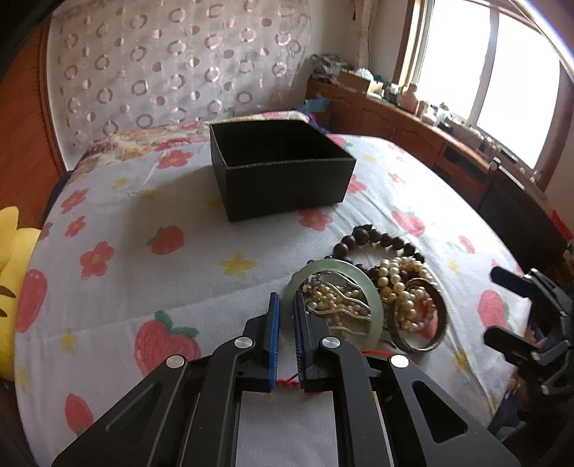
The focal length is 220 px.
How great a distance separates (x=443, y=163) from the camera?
1004 millimetres

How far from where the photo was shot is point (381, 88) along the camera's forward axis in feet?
4.548

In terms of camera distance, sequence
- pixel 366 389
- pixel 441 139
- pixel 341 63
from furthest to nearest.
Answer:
pixel 341 63 → pixel 441 139 → pixel 366 389

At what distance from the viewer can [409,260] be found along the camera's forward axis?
17.0 cm

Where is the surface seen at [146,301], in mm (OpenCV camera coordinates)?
(-104, 42, 135)

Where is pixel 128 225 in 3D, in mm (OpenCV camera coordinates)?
(-159, -19, 181)

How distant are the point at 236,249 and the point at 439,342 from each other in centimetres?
18.0

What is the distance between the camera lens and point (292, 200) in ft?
0.671

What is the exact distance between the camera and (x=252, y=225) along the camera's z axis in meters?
0.199

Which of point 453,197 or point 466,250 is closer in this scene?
point 466,250

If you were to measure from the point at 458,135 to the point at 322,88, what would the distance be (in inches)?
49.63

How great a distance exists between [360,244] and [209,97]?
201.5 centimetres

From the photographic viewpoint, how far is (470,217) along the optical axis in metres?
0.281

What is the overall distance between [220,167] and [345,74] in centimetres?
190.6

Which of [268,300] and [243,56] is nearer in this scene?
[268,300]

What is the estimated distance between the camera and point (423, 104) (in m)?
1.135

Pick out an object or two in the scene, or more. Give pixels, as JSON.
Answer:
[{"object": "jade bangle", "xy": [335, 268]}]

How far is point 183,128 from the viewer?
1.040 m
